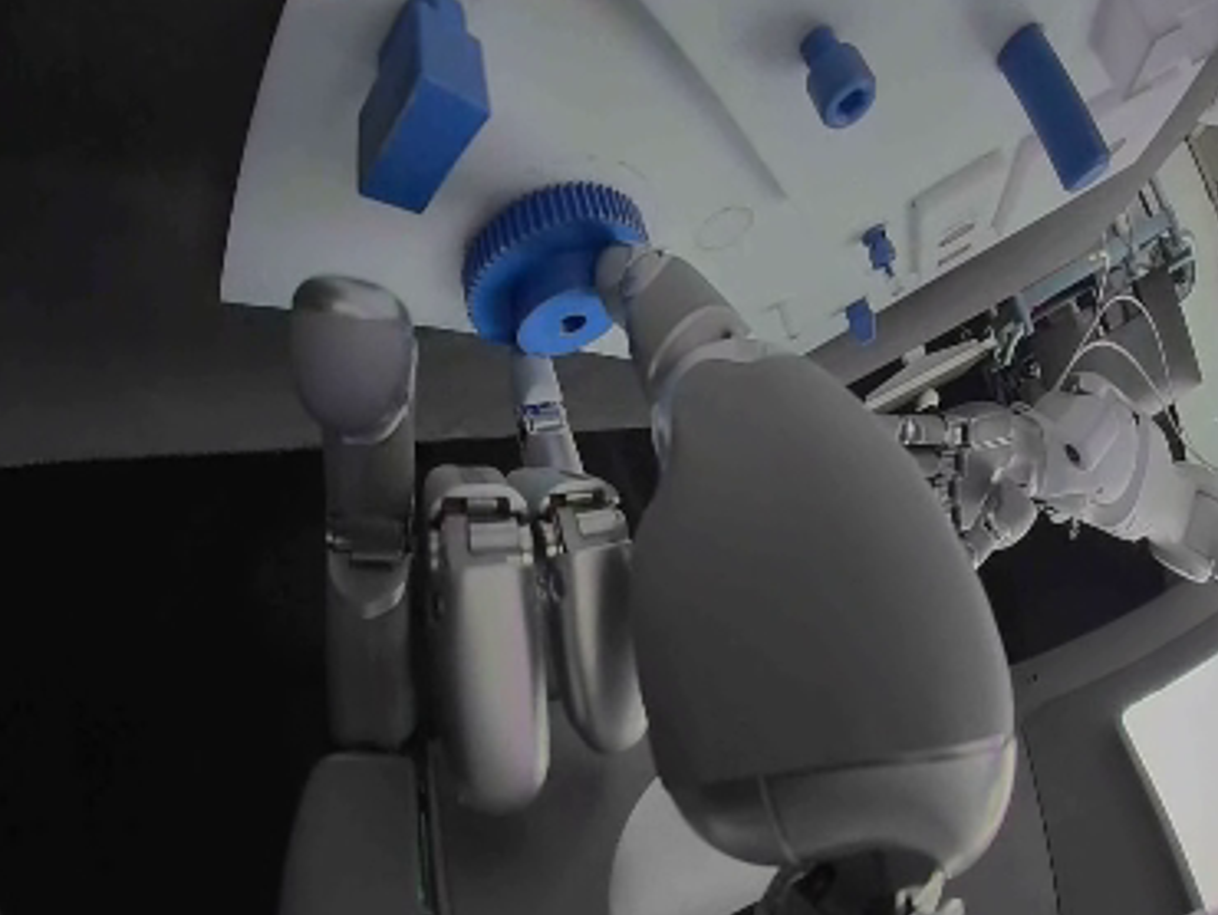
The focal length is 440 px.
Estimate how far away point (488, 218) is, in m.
0.108
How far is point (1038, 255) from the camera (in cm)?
38.1
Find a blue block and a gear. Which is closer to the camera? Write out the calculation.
Blue block: at (419, 97), depth ~ 4.7 cm
Gear: at (551, 271), depth ~ 11.3 cm
Compare the depths: 4.7 < 11.3
Closer: blue block
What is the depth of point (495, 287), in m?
0.114
